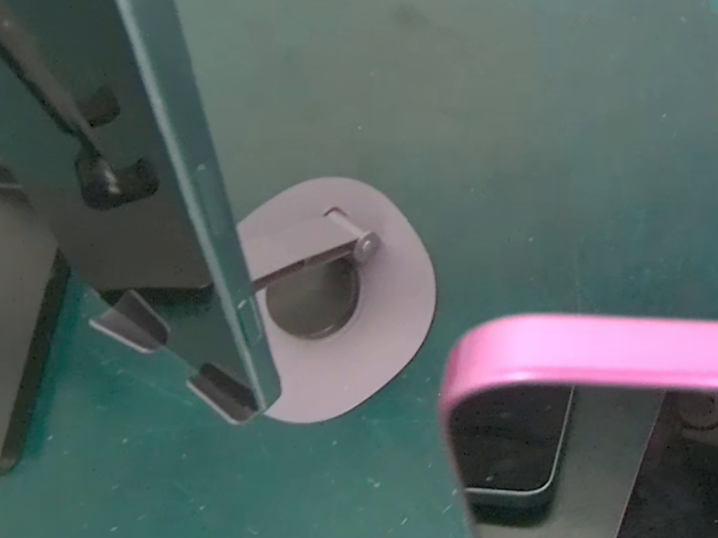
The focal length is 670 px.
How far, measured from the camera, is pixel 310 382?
263 mm

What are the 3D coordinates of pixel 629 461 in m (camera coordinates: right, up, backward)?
(0.031, -0.021, -0.073)

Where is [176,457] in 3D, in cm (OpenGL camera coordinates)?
(-5.9, -6.2, -27.3)

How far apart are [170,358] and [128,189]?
0.468ft

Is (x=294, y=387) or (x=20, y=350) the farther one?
(x=20, y=350)

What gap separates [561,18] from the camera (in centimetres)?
27.0

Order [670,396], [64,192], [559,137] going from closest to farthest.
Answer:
[670,396], [64,192], [559,137]

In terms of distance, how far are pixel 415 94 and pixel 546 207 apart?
7.1 centimetres

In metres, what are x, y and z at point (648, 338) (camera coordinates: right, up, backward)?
(0.029, -0.007, -0.062)

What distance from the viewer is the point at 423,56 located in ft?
0.934

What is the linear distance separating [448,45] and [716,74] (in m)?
0.112

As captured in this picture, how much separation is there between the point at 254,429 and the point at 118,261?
0.095m

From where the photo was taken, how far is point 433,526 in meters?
0.236

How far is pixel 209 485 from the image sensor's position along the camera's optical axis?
266 mm

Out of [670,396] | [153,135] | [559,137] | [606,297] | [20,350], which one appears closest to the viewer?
[670,396]

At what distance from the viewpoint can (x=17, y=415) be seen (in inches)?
11.42

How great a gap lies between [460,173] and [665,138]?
0.083 meters

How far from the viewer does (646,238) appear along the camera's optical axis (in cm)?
23.5

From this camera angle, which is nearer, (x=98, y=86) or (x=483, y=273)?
(x=98, y=86)

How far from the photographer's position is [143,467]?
276 mm

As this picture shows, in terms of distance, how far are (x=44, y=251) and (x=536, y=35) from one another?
0.202 meters

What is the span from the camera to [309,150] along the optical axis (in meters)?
0.289
